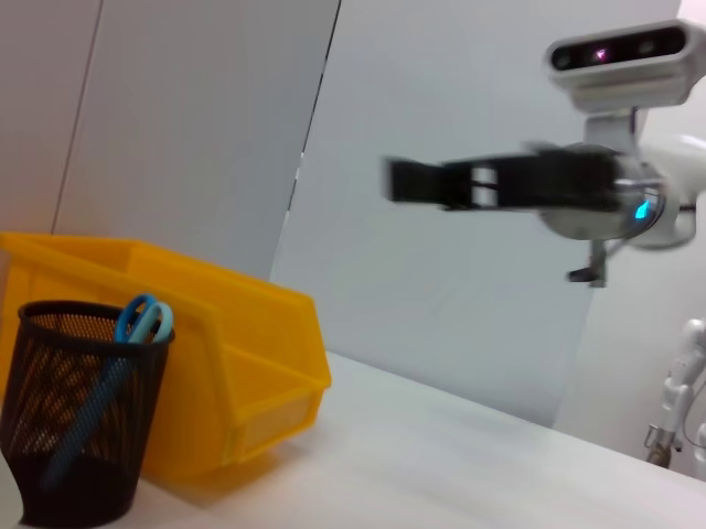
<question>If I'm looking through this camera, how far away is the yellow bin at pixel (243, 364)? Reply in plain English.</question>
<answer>About 53.6cm.</answer>
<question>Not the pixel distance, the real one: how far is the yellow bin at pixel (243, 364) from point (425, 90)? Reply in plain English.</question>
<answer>Just about 46.5cm.</answer>
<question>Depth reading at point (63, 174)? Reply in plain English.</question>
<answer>I'd say 52.0cm.</answer>
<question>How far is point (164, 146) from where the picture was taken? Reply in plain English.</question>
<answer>Maybe 62.4cm.</answer>
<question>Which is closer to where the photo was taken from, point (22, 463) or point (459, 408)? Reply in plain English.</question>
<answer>Point (22, 463) is closer to the camera.</answer>
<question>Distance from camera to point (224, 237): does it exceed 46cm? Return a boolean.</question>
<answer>True</answer>
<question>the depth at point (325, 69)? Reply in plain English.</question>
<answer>About 88.1cm from the camera.</answer>
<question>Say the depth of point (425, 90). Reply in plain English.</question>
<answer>Somewhere near 84.3cm.</answer>
